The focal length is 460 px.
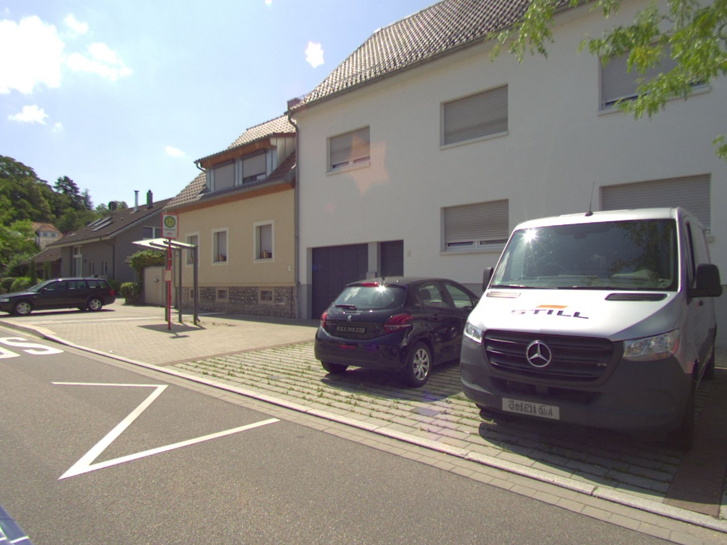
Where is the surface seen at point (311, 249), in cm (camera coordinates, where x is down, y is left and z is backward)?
(-81, 193, -1648)

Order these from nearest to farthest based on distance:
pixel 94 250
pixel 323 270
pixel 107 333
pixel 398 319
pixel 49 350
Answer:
pixel 398 319 → pixel 49 350 → pixel 107 333 → pixel 323 270 → pixel 94 250

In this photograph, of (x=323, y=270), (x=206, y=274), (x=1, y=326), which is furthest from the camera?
(x=206, y=274)

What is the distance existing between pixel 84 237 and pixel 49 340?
3392 centimetres

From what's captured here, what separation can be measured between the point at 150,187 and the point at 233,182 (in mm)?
25375

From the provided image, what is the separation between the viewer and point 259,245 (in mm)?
18320

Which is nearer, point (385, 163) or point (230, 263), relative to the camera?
point (385, 163)

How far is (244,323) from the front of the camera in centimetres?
1218

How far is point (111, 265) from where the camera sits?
34982 mm

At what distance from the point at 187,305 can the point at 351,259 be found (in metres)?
7.71

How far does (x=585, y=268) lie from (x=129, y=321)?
12100mm

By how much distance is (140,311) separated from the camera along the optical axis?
1526 centimetres

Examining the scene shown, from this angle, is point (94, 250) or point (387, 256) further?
point (94, 250)

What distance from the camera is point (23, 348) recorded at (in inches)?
329

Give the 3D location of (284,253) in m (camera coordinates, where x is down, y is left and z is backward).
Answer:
(-0.67, 2.96, -16.96)

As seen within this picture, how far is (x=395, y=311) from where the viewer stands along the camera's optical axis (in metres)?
6.12

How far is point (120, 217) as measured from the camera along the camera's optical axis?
114 feet

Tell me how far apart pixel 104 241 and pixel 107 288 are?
58.8 feet

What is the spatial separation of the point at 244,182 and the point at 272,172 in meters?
2.00

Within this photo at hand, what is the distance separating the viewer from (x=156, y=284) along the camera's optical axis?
24.0 metres

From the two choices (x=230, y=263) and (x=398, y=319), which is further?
(x=230, y=263)

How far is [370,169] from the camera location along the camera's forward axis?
1447 cm

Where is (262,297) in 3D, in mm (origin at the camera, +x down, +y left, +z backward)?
(959, 4005, -18008)
